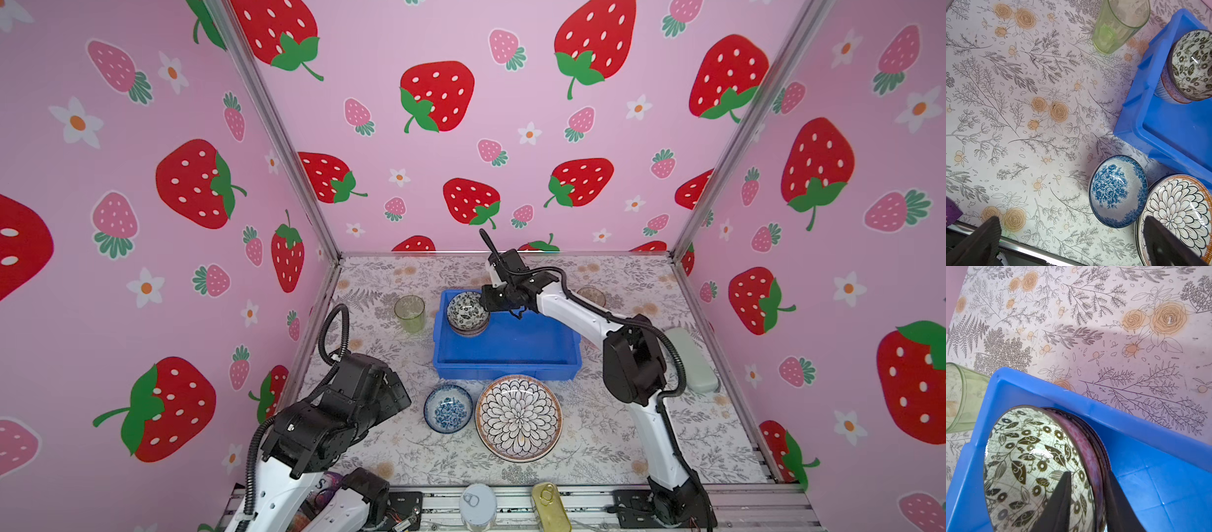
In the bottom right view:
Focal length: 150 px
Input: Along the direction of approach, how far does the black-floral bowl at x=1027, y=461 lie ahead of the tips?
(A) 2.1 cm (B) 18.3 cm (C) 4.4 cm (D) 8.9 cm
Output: C
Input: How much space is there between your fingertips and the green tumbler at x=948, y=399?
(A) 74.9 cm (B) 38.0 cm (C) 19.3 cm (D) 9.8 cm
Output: C
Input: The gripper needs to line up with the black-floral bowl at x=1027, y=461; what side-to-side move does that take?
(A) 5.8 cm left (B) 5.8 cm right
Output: A
